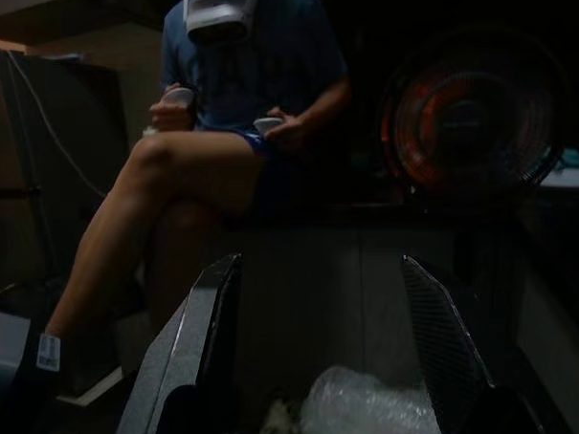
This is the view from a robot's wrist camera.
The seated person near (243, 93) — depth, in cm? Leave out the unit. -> 100.7
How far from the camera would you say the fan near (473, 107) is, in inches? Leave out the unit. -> 28.0
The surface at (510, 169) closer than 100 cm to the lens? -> yes
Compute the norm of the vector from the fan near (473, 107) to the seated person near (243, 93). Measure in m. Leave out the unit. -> 0.560
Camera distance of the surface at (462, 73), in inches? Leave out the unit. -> 28.4
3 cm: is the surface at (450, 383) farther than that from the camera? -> yes
